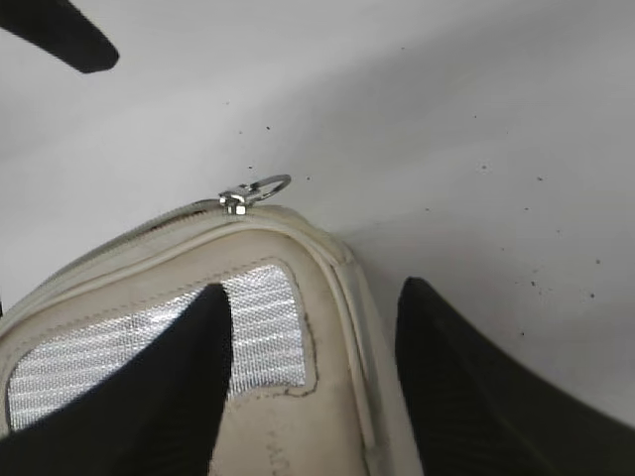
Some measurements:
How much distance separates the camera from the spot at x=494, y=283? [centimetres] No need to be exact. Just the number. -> 26
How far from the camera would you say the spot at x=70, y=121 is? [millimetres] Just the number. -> 334
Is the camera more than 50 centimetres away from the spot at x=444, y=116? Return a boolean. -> False
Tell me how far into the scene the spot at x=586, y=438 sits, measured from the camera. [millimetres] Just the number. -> 61
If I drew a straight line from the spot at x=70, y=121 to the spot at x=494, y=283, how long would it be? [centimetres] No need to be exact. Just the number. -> 29
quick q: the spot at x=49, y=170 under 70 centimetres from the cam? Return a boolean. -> True
